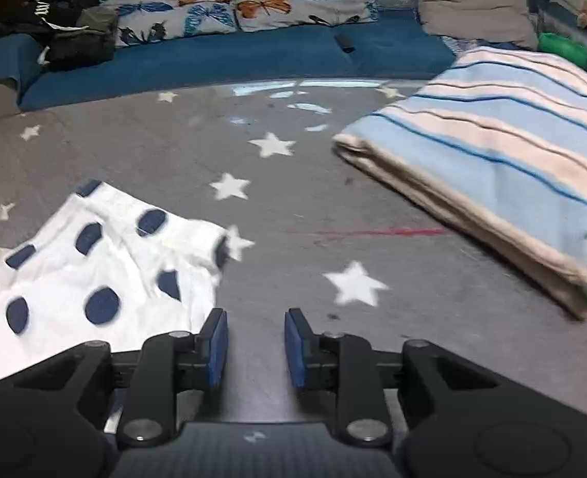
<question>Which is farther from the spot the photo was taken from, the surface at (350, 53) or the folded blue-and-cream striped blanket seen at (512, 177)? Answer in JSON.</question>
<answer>{"result": "surface at (350, 53)"}</answer>
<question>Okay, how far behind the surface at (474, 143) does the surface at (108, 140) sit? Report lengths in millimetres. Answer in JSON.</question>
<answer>{"result_mm": 61}</answer>
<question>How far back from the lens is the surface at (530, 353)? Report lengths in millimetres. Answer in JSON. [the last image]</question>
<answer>{"result_mm": 162}</answer>
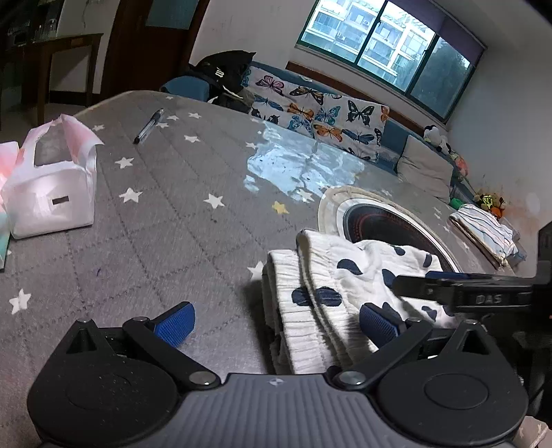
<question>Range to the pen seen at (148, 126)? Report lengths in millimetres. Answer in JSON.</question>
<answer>{"result_mm": 332}</answer>
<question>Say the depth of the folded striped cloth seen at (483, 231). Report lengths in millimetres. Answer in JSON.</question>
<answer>{"result_mm": 523}</answer>
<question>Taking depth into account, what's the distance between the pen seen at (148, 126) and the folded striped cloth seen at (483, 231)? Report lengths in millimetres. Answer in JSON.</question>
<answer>{"result_mm": 794}</answer>
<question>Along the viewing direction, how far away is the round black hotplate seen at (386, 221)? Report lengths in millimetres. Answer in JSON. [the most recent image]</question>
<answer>{"result_mm": 397}</answer>
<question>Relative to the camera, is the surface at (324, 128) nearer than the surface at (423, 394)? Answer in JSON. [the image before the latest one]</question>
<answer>{"result": false}</answer>
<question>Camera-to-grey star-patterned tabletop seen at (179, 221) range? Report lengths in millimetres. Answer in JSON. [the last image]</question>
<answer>{"result_mm": 229}</answer>
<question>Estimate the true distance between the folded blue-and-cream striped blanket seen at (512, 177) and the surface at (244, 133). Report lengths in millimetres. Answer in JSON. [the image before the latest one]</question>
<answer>{"result_mm": 189}</answer>
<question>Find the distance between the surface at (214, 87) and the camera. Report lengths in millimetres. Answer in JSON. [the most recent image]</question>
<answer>{"result_mm": 1283}</answer>
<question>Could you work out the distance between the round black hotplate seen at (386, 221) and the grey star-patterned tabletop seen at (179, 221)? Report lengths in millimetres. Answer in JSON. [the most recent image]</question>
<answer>{"result_mm": 322}</answer>
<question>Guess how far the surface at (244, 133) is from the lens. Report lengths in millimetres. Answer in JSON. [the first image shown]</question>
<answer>{"result_mm": 277}</answer>
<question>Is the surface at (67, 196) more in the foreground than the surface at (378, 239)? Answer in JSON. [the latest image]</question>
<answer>{"result": true}</answer>
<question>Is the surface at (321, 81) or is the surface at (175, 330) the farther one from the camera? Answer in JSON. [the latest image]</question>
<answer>{"result": "surface at (321, 81)"}</answer>
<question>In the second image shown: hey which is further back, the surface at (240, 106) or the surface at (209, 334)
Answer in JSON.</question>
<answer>{"result": "surface at (240, 106)"}</answer>
